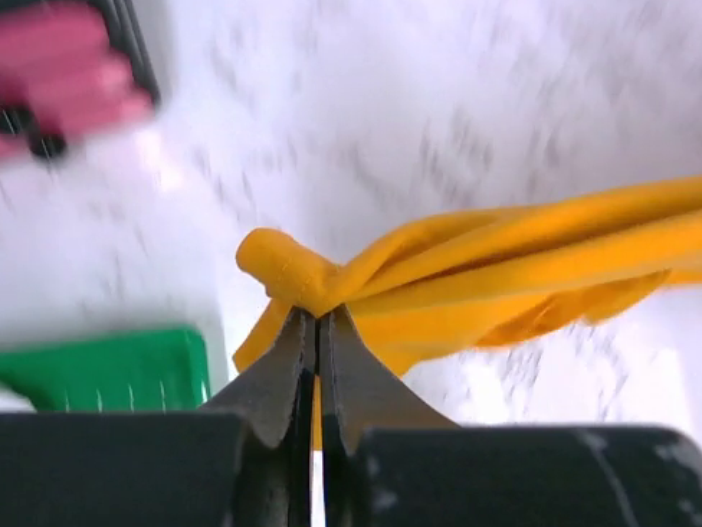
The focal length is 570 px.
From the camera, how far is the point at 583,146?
525mm

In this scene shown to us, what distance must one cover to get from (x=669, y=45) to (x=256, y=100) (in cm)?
40.2

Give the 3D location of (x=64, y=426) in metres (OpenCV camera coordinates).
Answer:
(-0.017, 0.010, 0.033)

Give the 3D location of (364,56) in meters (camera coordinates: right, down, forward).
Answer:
(0.012, -0.193, 0.519)

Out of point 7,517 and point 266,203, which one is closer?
point 7,517

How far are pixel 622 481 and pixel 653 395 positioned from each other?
0.533 meters

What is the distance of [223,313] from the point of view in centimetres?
47.4

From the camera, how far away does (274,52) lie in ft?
1.678

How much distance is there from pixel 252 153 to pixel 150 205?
0.100 metres

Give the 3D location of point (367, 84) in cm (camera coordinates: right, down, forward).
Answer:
(1.5, -16.5, 51.5)

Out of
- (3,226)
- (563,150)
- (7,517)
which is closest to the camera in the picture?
(7,517)

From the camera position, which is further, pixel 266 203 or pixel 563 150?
pixel 563 150

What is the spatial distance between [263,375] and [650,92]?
0.567 metres

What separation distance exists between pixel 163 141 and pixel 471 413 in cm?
35.4

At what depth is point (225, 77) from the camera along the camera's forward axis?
0.504m

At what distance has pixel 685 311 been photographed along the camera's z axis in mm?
510

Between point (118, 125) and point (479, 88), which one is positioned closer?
point (118, 125)

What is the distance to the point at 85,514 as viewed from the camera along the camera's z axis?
30mm

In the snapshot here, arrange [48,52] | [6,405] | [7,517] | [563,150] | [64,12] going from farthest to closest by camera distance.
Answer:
[563,150] → [6,405] → [48,52] → [64,12] → [7,517]

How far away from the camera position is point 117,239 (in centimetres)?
47.4

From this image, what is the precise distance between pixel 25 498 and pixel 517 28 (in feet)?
1.925

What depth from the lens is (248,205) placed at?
48.9cm

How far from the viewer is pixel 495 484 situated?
0.106ft
